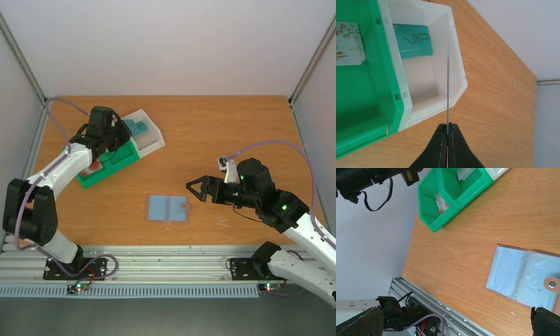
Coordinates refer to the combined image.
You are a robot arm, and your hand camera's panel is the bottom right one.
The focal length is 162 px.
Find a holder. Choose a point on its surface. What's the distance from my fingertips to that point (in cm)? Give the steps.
Where the fingertips would meet: at (456, 315), depth ≈ 9.5 cm
Holder: at (526, 275), depth ≈ 29.9 cm
Ahead = object depth - fingertip depth = 29.9 - 9.5 = 20.4 cm
Right of the fingertips ≈ 13.2 cm
Down from the fingertips ≈ -0.1 cm
Straight-line distance = sqrt(ahead^2 + right^2 + down^2) = sqrt(20.4^2 + 13.2^2 + (-0.1)^2) = 24.3 cm
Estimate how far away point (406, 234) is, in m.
0.770
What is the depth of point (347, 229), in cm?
62.1
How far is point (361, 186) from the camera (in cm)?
27.6
